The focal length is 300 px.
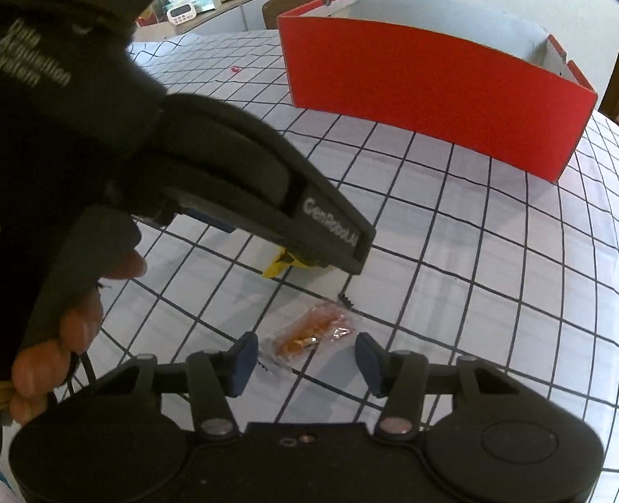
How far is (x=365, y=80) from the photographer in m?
0.23

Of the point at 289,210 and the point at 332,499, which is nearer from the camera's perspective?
the point at 332,499

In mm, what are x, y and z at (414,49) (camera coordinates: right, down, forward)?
(80, -156, 185)

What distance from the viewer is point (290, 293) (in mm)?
186

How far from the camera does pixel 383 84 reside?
22.9 cm

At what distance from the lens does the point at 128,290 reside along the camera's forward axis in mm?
200

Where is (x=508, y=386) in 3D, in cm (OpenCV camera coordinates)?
(5.5, 3.6, 6.4)

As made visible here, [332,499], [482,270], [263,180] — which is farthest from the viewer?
[482,270]

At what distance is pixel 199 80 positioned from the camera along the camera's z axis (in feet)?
1.26

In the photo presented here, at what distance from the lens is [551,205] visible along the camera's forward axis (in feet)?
0.66

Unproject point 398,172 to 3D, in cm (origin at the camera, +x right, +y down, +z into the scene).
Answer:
(7.1, -6.4, 23.2)

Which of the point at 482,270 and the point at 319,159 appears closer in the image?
the point at 482,270

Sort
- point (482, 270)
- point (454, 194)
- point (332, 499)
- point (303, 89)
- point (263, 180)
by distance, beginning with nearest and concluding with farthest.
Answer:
point (332, 499)
point (263, 180)
point (482, 270)
point (454, 194)
point (303, 89)

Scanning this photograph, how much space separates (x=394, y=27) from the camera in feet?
0.57

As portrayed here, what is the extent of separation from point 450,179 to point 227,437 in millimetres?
238

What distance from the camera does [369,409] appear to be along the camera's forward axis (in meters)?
0.14

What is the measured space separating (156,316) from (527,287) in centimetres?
25.5

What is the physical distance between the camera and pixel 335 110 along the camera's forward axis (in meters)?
0.28

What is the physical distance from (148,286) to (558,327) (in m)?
0.29

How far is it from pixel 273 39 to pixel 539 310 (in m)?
0.56

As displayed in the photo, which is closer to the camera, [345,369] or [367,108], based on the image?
[345,369]

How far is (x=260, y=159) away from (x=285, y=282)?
13.7cm

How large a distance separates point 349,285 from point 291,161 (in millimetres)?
130
